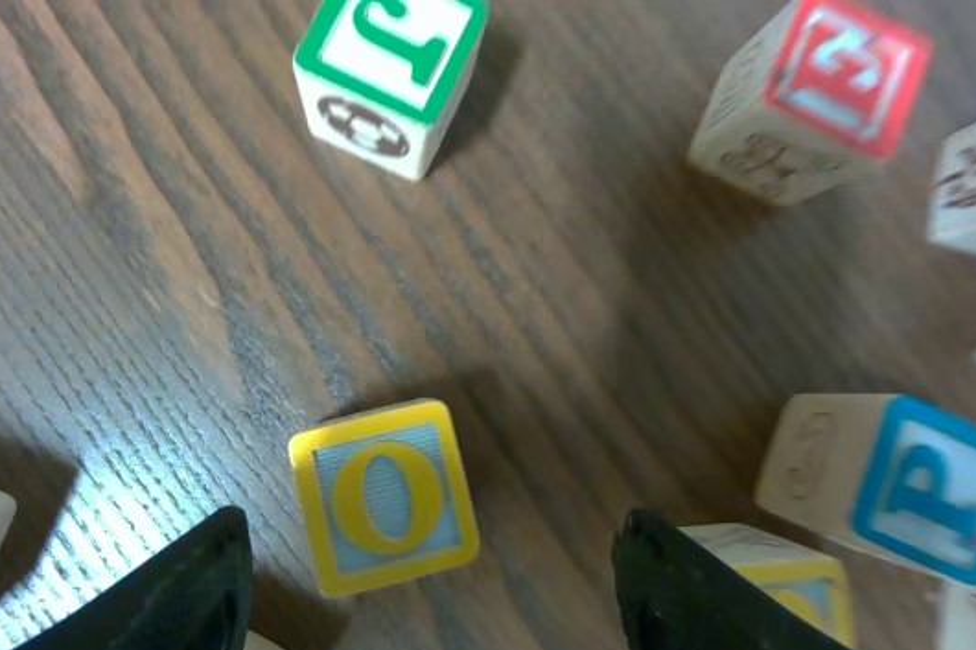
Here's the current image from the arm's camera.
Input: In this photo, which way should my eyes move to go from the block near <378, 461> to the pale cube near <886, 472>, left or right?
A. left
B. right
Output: B.
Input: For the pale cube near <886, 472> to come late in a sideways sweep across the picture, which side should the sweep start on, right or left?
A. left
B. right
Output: A.
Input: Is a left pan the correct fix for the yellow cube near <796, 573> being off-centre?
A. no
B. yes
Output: A.
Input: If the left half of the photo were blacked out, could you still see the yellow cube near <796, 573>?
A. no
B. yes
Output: B.
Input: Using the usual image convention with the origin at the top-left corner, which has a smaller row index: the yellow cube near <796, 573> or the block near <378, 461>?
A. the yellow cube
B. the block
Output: B.
